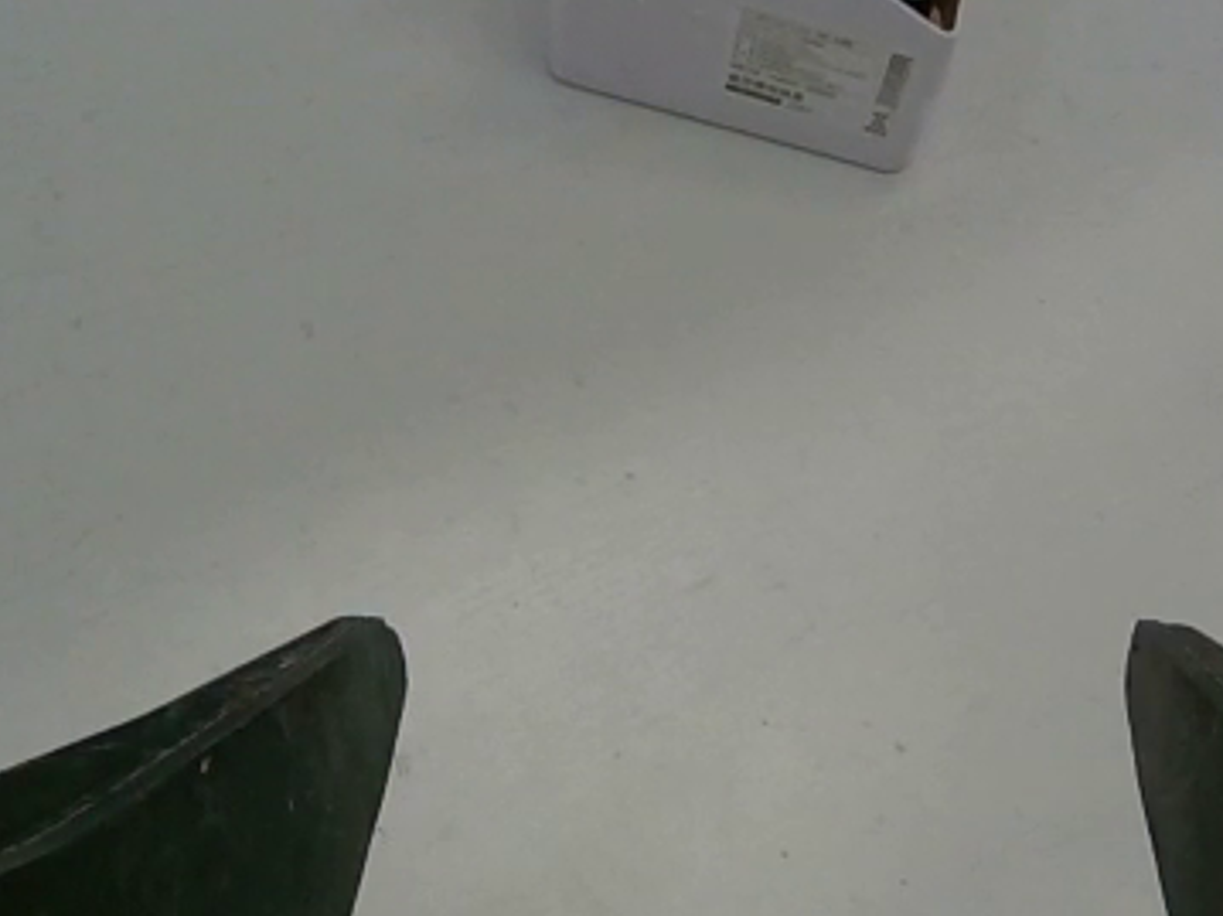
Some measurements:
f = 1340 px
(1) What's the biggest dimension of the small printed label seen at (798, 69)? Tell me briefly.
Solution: around 0.062 m
